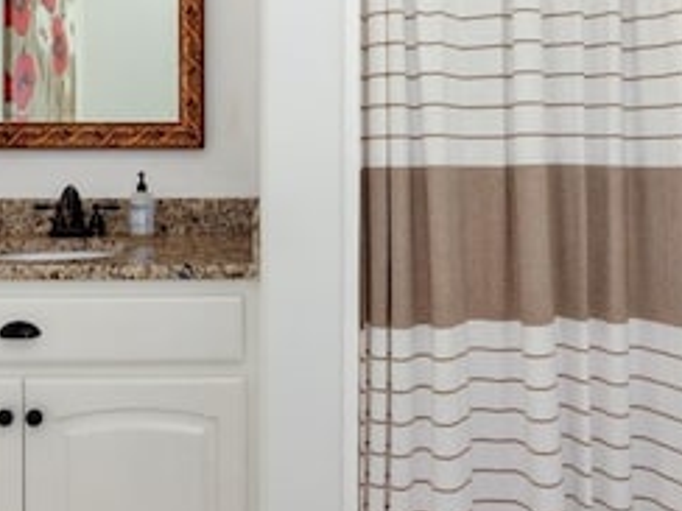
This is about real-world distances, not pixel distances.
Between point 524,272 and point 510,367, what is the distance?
0.19 metres

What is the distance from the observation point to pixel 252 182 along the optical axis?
2628 millimetres

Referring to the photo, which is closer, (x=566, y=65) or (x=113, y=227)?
(x=566, y=65)

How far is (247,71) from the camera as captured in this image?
2.57m

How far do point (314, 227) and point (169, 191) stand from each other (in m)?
1.20

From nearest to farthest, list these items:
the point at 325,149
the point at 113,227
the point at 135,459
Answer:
the point at 325,149, the point at 135,459, the point at 113,227

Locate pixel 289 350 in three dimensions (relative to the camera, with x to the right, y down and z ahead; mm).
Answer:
(-96, 162, 1551)

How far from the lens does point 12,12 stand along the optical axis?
97.9 inches

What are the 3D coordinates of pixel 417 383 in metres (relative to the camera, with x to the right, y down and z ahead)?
(0.14, 0.23, 1.66)

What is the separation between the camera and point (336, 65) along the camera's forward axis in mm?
1485

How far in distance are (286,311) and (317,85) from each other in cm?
41

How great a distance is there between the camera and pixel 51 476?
202 cm

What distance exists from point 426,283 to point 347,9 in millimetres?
535

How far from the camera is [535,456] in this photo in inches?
65.1

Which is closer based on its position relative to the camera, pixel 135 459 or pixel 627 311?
pixel 627 311

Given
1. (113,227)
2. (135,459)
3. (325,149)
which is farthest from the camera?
(113,227)

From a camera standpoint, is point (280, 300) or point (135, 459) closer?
point (280, 300)

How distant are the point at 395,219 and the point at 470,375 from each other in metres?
0.33

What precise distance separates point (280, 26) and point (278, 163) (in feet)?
0.80

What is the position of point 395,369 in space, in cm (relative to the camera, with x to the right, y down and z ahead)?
(10, 20, 164)

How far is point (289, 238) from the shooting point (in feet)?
5.00

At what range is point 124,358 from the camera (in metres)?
2.00

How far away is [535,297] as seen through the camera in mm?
1609
